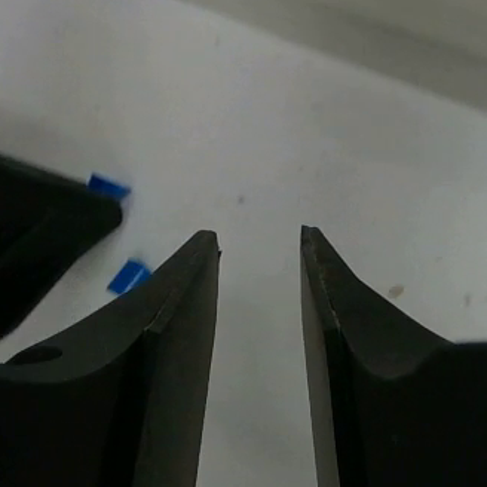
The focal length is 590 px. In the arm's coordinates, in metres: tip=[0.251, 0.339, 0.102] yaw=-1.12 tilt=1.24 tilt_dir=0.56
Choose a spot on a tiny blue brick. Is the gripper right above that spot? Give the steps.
Tiny blue brick: pixel (135, 269)
Where the gripper would land: (329, 284)
Gap right in the picture: about -0.079 m
Gap up in the picture: about 0.009 m
Picture right, in the arm's axes = (cos(yaw), sin(yaw)) = (cos(-1.12), sin(-1.12)) = (0.436, -0.900)
Picture up, in the arm's axes = (-sin(yaw), cos(yaw)) = (0.900, 0.436)
Move = gap right * picture right + gap up * picture up = -0.079 * (0.436, -0.900) + 0.009 * (0.900, 0.436) = (-0.026, 0.075) m
New position = tip + move = (0.251, 0.339) + (-0.026, 0.075) = (0.225, 0.414) m
Distance to move = sqrt((-0.026)^2 + 0.075^2) = 0.079 m
Lined up (within 0.02 m)? 0.079 >= 0.02, so no
